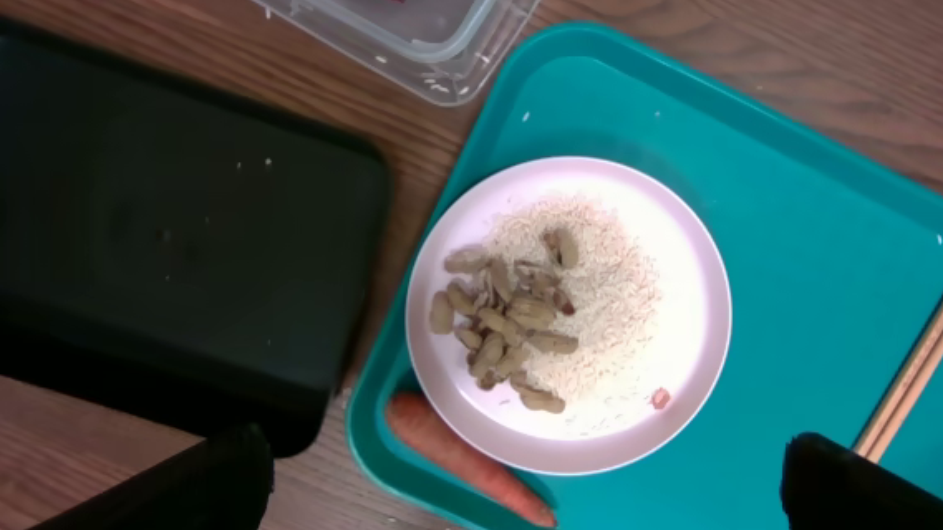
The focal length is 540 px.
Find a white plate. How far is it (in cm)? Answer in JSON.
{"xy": [693, 353], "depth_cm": 32.2}
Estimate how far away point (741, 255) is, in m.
0.323
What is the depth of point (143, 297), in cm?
32.5
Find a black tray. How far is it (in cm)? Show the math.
Location: (164, 245)
Endpoints: (108, 404), (201, 100)
Span in pixels = sqrt((201 - 108)^2 + (404 - 100)^2) = 318 px
True span ≈ 19.2 cm
Depth = focal length * true span / span in pixels = 540 * 19.2 / 318 = 32.6 cm
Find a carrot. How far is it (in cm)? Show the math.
Location: (469, 462)
Endpoints: (392, 401), (535, 524)
Span in pixels = sqrt((535 - 392)^2 + (524 - 401)^2) = 189 px
True span ≈ 11.7 cm
Depth = focal length * true span / span in pixels = 540 * 11.7 / 189 = 33.4 cm
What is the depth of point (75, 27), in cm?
31.0
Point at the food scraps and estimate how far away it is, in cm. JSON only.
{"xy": [502, 328], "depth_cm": 30.6}
